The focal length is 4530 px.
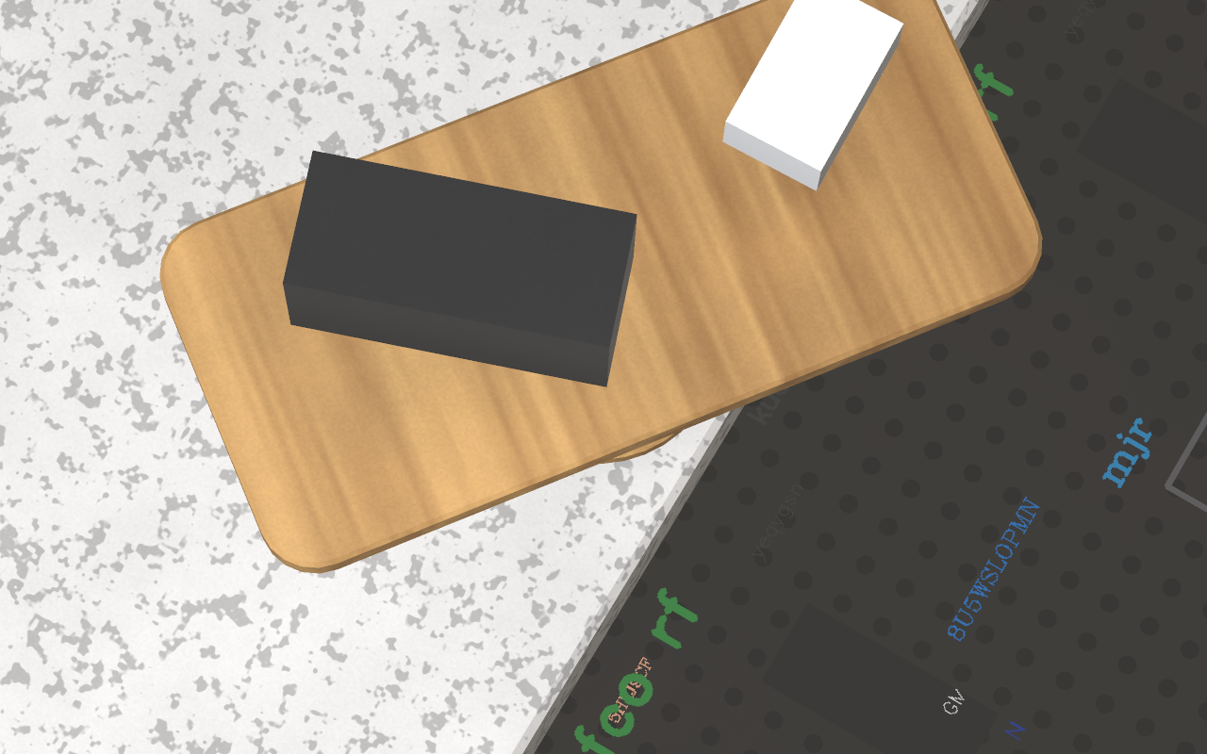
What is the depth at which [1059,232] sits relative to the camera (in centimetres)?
190.2

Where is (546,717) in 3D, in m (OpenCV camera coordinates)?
(-0.013, 0.080, 1.062)

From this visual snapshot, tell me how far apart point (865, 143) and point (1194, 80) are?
933mm

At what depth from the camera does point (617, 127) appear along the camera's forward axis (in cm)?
101.0

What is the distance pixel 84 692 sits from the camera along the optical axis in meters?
1.055

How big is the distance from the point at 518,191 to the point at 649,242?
45 millimetres

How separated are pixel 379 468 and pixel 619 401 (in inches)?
2.15

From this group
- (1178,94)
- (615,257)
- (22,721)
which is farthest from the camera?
(1178,94)

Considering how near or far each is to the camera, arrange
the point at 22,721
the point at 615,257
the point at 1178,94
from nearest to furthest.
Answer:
1. the point at 615,257
2. the point at 22,721
3. the point at 1178,94

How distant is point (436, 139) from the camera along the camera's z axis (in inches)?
39.70

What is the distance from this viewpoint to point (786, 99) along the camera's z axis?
99.6 centimetres

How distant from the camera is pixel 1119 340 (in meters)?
1.891

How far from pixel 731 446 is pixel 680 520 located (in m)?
0.038

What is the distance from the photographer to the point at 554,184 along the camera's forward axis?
1.006 metres

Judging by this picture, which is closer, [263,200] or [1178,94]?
[263,200]

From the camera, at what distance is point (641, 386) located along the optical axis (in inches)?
39.17

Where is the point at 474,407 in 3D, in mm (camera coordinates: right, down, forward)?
(-28, 7, 993)

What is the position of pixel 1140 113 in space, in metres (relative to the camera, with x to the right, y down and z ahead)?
(0.227, -0.111, 1.916)

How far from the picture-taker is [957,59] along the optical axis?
101.5cm

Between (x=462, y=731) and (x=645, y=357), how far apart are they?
4.43 inches

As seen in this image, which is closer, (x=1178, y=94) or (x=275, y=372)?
(x=275, y=372)

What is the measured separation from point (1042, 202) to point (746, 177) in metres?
0.911

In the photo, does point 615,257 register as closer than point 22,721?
Yes
